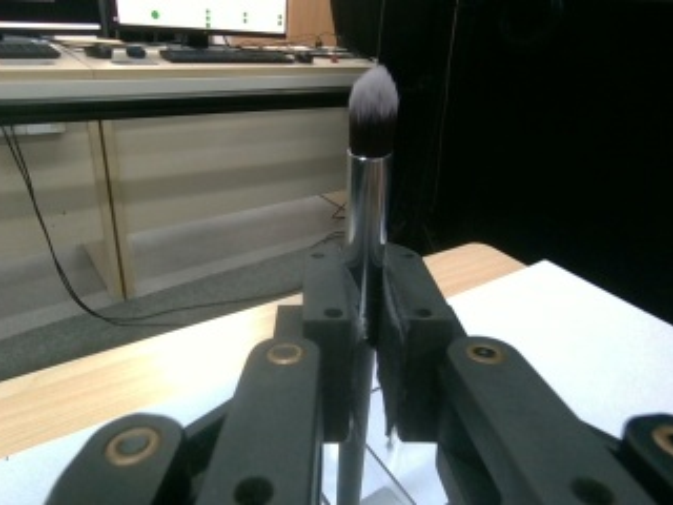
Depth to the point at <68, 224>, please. 1.26m
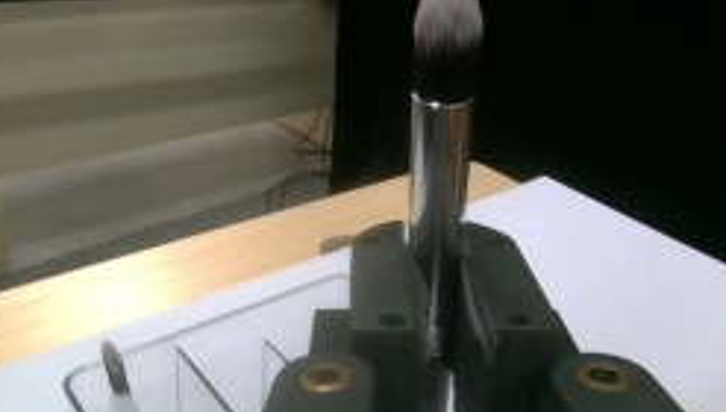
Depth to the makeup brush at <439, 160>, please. 0.08m
